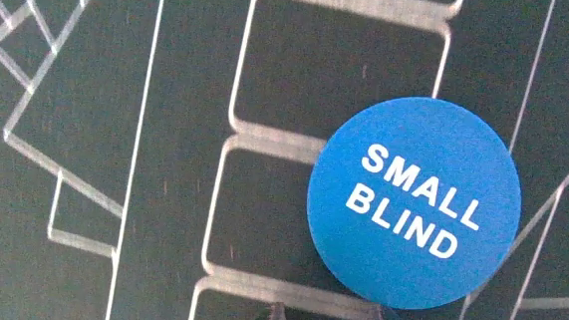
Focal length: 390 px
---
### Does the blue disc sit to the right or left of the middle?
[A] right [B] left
A

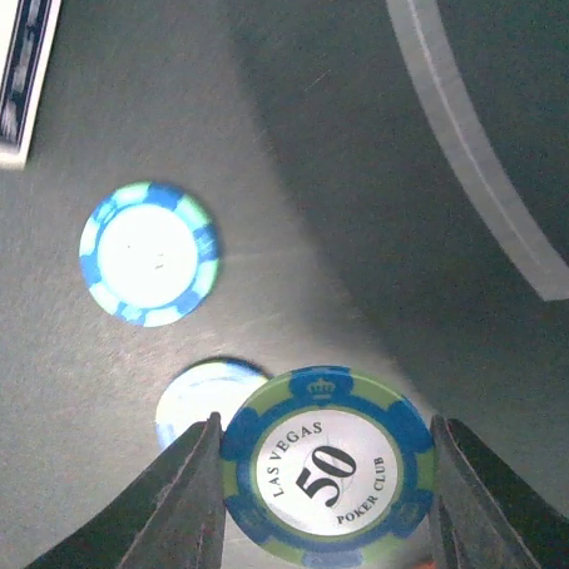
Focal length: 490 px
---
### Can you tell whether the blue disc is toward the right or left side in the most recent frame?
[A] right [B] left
B

